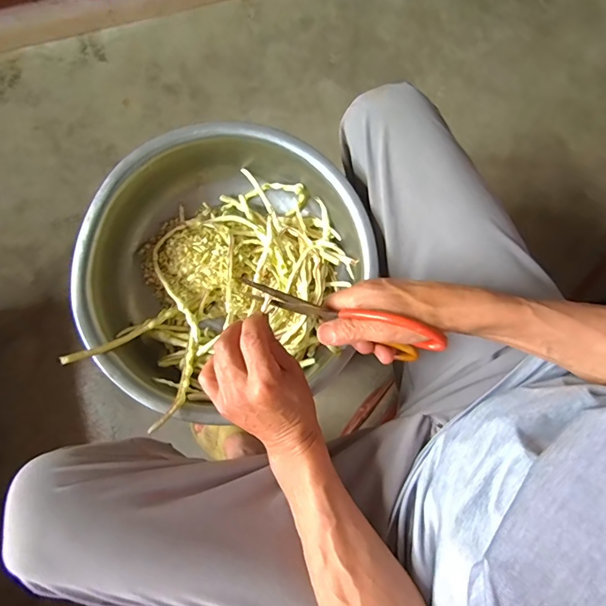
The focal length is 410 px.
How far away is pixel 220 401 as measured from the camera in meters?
0.375

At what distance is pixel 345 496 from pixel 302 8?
1.127 metres

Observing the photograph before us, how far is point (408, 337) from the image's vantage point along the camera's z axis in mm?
346

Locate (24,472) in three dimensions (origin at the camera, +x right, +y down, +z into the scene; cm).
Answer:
(-23.7, 14.4, 35.0)

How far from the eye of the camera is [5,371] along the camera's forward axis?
857mm

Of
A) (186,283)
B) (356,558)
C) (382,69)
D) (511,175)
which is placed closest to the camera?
(356,558)

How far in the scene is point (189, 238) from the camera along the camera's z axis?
0.548 metres

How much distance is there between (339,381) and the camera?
84.8cm

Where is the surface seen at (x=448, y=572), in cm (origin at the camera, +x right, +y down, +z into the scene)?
(11.7, 21.6, 33.0)

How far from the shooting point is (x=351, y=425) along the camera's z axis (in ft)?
2.493

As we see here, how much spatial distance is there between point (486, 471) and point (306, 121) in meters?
0.877

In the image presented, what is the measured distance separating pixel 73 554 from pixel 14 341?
71.1 cm

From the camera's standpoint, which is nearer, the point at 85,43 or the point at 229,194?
the point at 229,194

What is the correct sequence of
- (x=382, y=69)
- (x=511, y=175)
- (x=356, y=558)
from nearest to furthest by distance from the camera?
(x=356, y=558), (x=511, y=175), (x=382, y=69)

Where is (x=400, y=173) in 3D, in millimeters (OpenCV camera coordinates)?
(108, -143, 454)

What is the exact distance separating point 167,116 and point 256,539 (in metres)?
0.955

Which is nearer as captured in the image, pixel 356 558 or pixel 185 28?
pixel 356 558

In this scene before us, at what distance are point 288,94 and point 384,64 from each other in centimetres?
25.1

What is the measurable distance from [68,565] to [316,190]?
0.455 m

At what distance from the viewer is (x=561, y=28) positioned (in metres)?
1.015

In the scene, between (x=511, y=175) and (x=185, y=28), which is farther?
(x=185, y=28)

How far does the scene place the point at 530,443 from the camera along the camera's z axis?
0.318 meters

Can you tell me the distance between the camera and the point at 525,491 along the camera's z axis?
291mm
